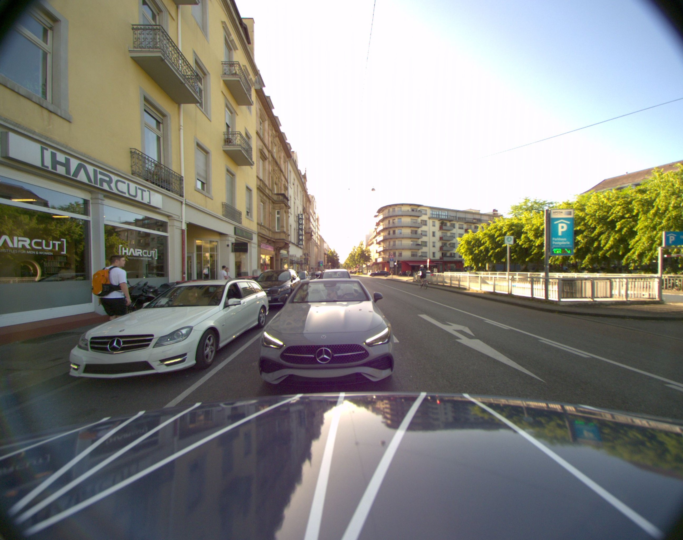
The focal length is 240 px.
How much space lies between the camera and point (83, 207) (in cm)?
659

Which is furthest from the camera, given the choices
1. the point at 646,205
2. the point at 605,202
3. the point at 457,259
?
the point at 457,259

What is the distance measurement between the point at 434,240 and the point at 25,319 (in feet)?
224

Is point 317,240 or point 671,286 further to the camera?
point 317,240

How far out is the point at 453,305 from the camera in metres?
11.1

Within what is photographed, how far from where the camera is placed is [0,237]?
839 cm

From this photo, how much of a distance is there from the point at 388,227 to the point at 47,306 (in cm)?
6168

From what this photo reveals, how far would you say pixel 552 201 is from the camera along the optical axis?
41967mm

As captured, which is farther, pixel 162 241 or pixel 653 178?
pixel 653 178

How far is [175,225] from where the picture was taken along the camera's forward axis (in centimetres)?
972

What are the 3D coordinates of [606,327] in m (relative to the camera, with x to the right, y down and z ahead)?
(7.74, 1.60, 7.03)

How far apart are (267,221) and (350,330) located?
20.3 m

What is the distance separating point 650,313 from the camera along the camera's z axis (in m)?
8.08

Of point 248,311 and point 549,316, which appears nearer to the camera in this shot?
point 248,311

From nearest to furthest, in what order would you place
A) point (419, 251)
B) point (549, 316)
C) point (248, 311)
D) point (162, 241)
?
point (248, 311)
point (549, 316)
point (162, 241)
point (419, 251)

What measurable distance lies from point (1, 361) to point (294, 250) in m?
30.4

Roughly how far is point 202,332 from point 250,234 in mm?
14616

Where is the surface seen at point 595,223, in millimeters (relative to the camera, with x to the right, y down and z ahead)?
(19100, -3672, 18104)

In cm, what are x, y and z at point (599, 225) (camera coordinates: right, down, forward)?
(1918, -349, 1792)

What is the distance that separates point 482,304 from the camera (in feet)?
37.9

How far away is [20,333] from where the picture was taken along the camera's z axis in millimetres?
5119

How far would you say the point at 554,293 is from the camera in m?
9.72

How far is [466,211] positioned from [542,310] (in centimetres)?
6911
